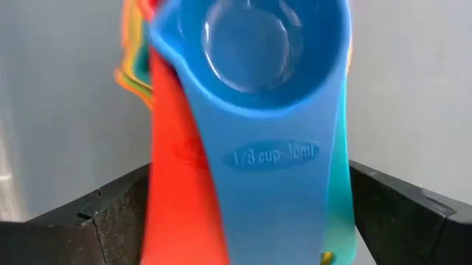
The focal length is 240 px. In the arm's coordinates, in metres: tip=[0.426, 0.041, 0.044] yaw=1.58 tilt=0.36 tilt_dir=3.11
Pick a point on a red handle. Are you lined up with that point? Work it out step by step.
Red handle: pixel (169, 213)
Where the gripper would land: (258, 174)
Gap right in the image: about -0.033 m
Gap up in the image: about -0.010 m
Image right, in the arm's axes = (cos(yaw), sin(yaw)) = (cos(1.58), sin(1.58)) = (-0.009, 1.000)
Image up, in the arm's axes = (-sin(yaw), cos(yaw)) = (-1.000, -0.009)
Move = gap right * image right + gap up * image up = -0.033 * (-0.009, 1.000) + (-0.010) * (-1.000, -0.009) = (0.010, -0.033) m
New position = tip + move = (0.426, 0.041) + (0.010, -0.033) = (0.436, 0.008) m
Length of the move = sqrt(0.010^2 + (-0.033)^2) = 0.034 m
Lined up (within 0.02 m)? 0.034 >= 0.02, so no
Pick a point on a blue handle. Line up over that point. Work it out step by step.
Blue handle: pixel (273, 159)
Where the gripper would land: (258, 174)
Gap right in the image: about 0.001 m
Gap up in the image: about 0.010 m
Image right, in the arm's axes = (cos(yaw), sin(yaw)) = (cos(1.58), sin(1.58)) = (-0.009, 1.000)
Image up, in the arm's axes = (-sin(yaw), cos(yaw)) = (-1.000, -0.009)
Move = gap right * image right + gap up * image up = 0.001 * (-0.009, 1.000) + 0.010 * (-1.000, -0.009) = (-0.010, 0.001) m
New position = tip + move = (0.426, 0.041) + (-0.010, 0.001) = (0.416, 0.042) m
Length of the move = sqrt((-0.010)^2 + 0.001^2) = 0.010 m
Lined up already (within 0.02 m)? 0.010 < 0.02, so yes
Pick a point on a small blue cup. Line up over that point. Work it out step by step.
Small blue cup: pixel (247, 40)
Where the gripper would land: (258, 174)
Gap right in the image: about -0.007 m
Gap up in the image: about 0.050 m
Image right, in the arm's axes = (cos(yaw), sin(yaw)) = (cos(1.58), sin(1.58)) = (-0.009, 1.000)
Image up, in the arm's axes = (-sin(yaw), cos(yaw)) = (-1.000, -0.009)
Move = gap right * image right + gap up * image up = -0.007 * (-0.009, 1.000) + 0.050 * (-1.000, -0.009) = (-0.050, -0.007) m
New position = tip + move = (0.426, 0.041) + (-0.050, -0.007) = (0.376, 0.034) m
Length of the move = sqrt((-0.050)^2 + (-0.007)^2) = 0.050 m
Lined up already (within 0.02 m)? 0.050 >= 0.02, so no
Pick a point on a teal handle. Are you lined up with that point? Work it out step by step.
Teal handle: pixel (343, 220)
Where the gripper would land: (258, 174)
Gap right in the image: about 0.030 m
Gap up in the image: about -0.014 m
Image right, in the arm's axes = (cos(yaw), sin(yaw)) = (cos(1.58), sin(1.58)) = (-0.009, 1.000)
Image up, in the arm's axes = (-sin(yaw), cos(yaw)) = (-1.000, -0.009)
Move = gap right * image right + gap up * image up = 0.030 * (-0.009, 1.000) + (-0.014) * (-1.000, -0.009) = (0.014, 0.030) m
New position = tip + move = (0.426, 0.041) + (0.014, 0.030) = (0.440, 0.071) m
Length of the move = sqrt(0.014^2 + 0.030^2) = 0.033 m
Lined up (within 0.02 m)? 0.033 >= 0.02, so no
